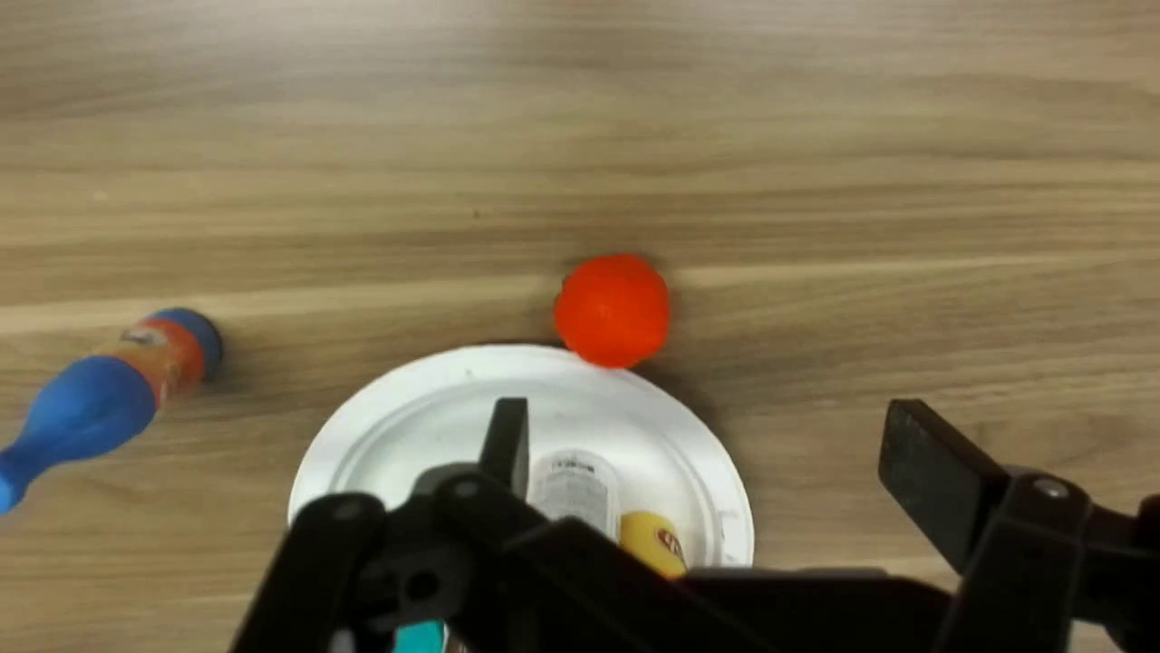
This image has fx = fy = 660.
- In this wrist-camera shot, is the white plate seen at (408, 417) to the right or the left of the orange plush toy seen at (613, 310)?
(A) right (B) left
- (B)
- Does the orange plush toy seen at (613, 310) measure wider than 21 mm?
(A) No (B) Yes
- (B)
- In the image, is the orange plush toy seen at (613, 310) down or up with respect to the white plate seen at (408, 417)?
(A) down (B) up
- (B)
